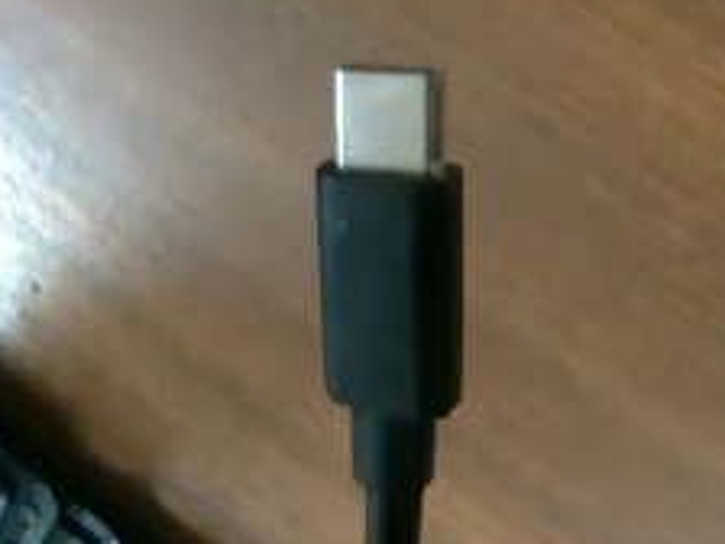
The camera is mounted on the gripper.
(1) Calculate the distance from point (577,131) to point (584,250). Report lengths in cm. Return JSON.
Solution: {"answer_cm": 4.1}
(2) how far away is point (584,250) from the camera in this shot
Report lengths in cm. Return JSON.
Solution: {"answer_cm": 36.3}
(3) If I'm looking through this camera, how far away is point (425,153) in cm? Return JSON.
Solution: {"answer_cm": 8.1}
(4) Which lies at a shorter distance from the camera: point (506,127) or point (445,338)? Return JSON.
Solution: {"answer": "point (445,338)"}
